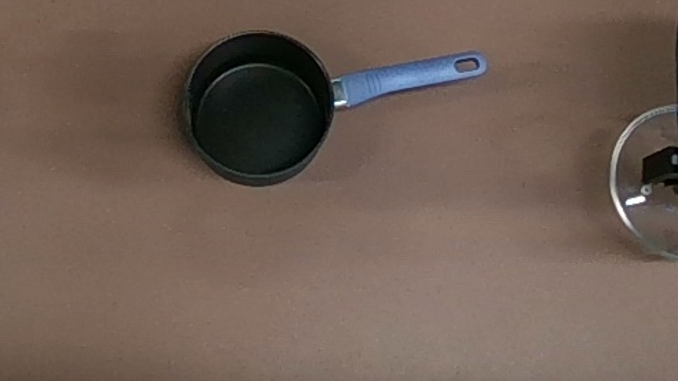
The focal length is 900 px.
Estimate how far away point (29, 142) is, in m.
1.080
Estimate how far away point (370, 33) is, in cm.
112.4
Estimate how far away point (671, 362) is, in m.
0.997
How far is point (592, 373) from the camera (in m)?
0.995
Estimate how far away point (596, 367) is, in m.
0.996
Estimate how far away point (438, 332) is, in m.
1.007
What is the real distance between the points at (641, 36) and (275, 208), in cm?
50.9
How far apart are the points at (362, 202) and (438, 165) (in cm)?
10.2
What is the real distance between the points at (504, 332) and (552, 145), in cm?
23.0
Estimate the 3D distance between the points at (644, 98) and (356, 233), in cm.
39.2
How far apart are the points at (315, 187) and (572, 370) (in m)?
0.347
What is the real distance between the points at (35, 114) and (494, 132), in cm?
55.6
